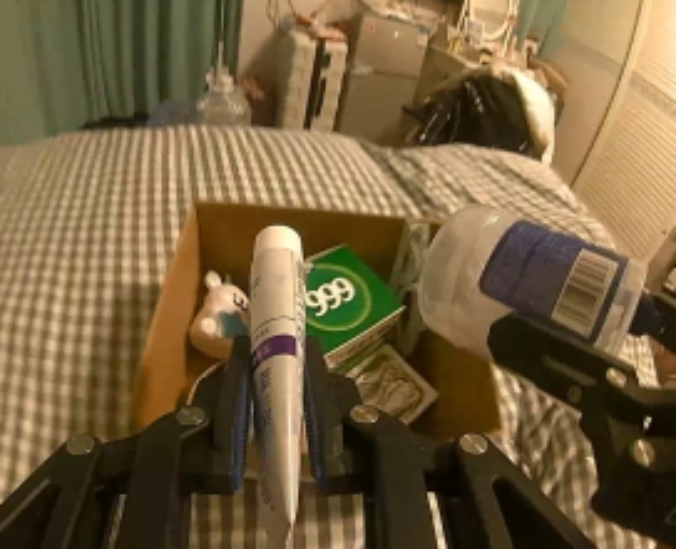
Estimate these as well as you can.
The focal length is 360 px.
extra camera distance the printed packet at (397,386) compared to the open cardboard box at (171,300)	4.5 cm
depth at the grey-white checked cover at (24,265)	28.2 cm
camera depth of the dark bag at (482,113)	114.4 cm
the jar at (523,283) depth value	11.5 cm
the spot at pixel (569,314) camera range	9.9 cm
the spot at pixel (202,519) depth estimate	21.4 cm
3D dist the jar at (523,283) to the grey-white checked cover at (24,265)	43.3 cm
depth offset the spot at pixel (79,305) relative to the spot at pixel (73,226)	-5.6 cm
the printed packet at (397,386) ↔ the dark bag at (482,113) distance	120.1 cm
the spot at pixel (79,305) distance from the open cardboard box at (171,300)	14.9 cm
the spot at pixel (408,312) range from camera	30.1 cm
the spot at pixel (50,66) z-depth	102.1 cm
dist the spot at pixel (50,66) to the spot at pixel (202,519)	179.8 cm
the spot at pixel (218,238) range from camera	29.0 cm
